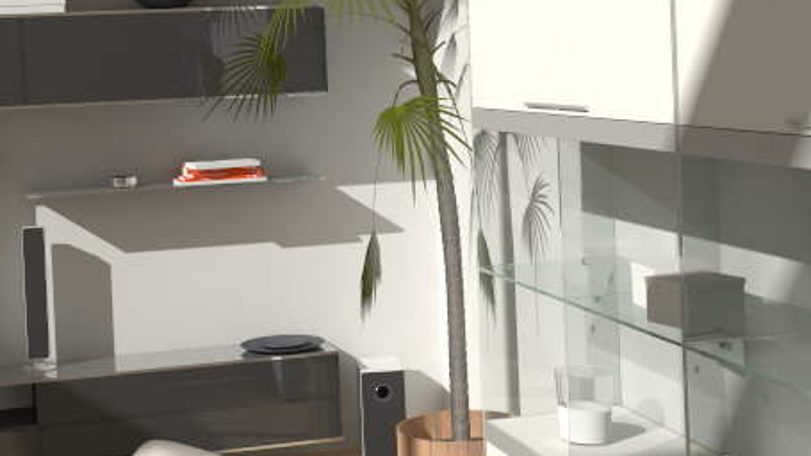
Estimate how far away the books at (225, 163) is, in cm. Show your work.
Endpoints: (182, 166), (260, 162)
Physical size: about 27.1 cm
Size in the image = sqrt((260 - 182)^2 + (166 - 162)^2) = 78 px
Focal length: about 1580 px
Distance from the camera = focal length * physical size / size in the image = 1580 * 27.1 / 78 = 548.9 cm
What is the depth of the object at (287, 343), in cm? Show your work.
Endpoints: (242, 346), (323, 339)
Physical size: about 28.8 cm
Size in the image = sqrt((323 - 242)^2 + (346 - 339)^2) = 81 px
Distance from the camera = focal length * physical size / size in the image = 1580 * 28.8 / 81 = 561.8 cm
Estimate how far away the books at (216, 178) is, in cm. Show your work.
Endpoints: (174, 180), (265, 177)
Physical size: about 31.6 cm
Size in the image = sqrt((265 - 174)^2 + (180 - 177)^2) = 91 px
Distance from the camera = focal length * physical size / size in the image = 1580 * 31.6 / 91 = 548.7 cm
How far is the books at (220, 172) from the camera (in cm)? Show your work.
Endpoints: (176, 178), (263, 174)
Physical size: about 30.7 cm
Size in the image = sqrt((263 - 176)^2 + (178 - 174)^2) = 87 px
Distance from the camera = focal length * physical size / size in the image = 1580 * 30.7 / 87 = 557.5 cm
